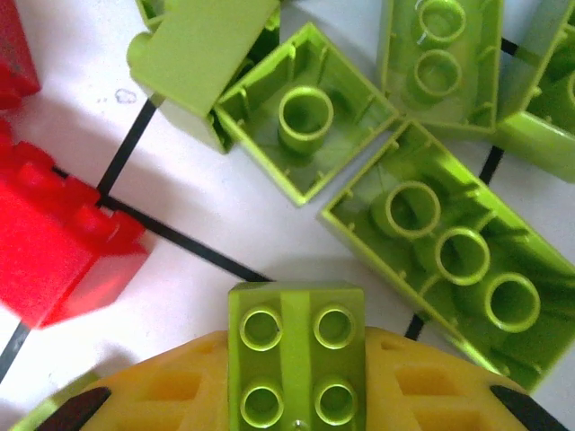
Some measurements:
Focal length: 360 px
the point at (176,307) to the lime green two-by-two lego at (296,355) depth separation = 2.3 centimeters
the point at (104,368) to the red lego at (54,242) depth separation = 2.8 centimeters
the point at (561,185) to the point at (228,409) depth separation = 3.4 centimeters
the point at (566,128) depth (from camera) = 9.0 centimeters
